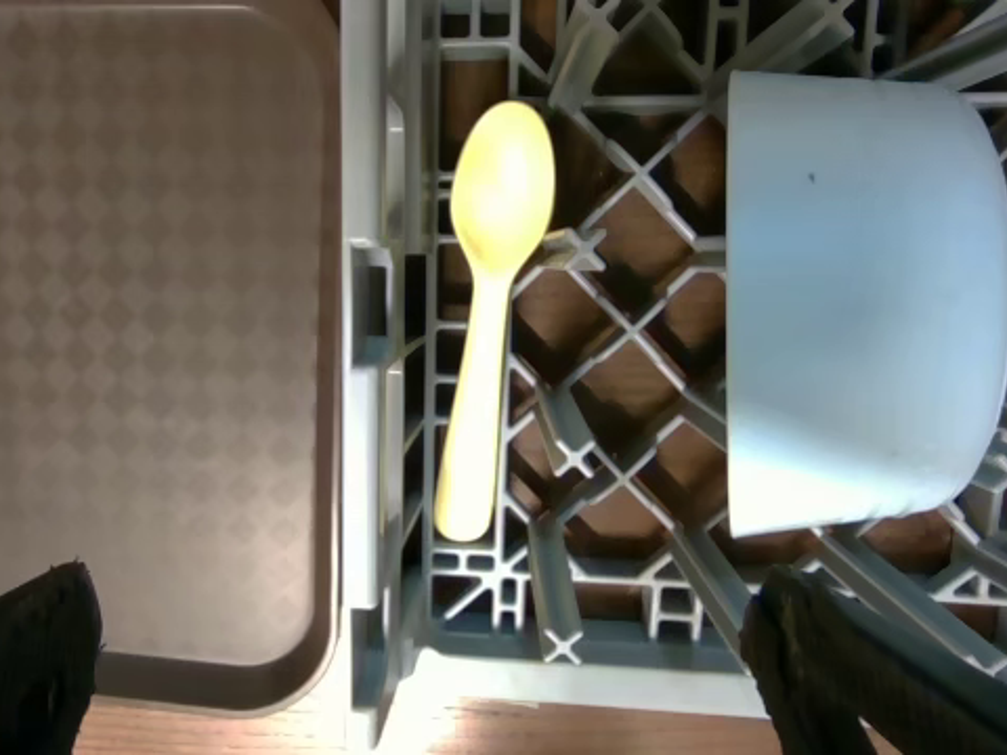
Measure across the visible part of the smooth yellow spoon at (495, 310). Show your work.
True span ≈ 14.9 cm
Edge pixels: (484, 531), (507, 104)
Span in pixels = sqrt((507 - 484)^2 + (531 - 104)^2) = 428 px
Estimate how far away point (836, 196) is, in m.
0.13
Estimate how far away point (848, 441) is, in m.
0.14
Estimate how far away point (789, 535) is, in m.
0.26
